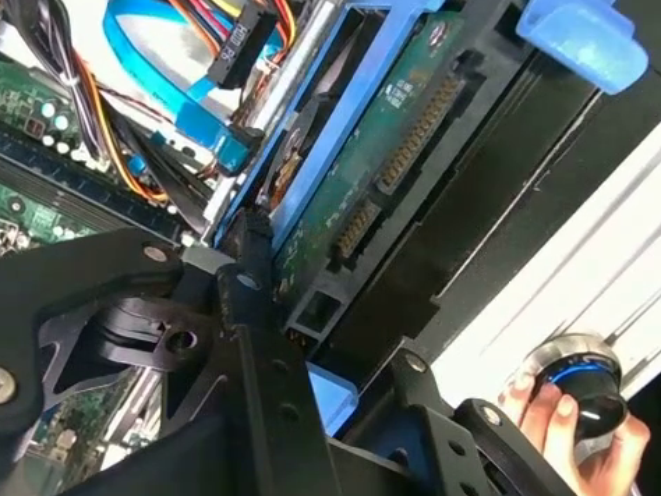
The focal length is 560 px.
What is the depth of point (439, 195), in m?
0.11
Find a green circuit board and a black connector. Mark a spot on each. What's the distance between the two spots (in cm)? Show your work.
Green circuit board: at (364, 158), depth ~ 11.8 cm
Black connector: at (233, 63), depth ~ 15.6 cm
Offset in the image plane ~ 4.7 cm
Depth offset = 15.6 - 11.8 = 3.8 cm
Total distance = sqrt(offset in the image plane**2 + depth offset**2) = sqrt(4.7**2 + 3.8**2) = 6.0 cm
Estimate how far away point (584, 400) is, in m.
0.39
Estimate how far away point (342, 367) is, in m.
0.13
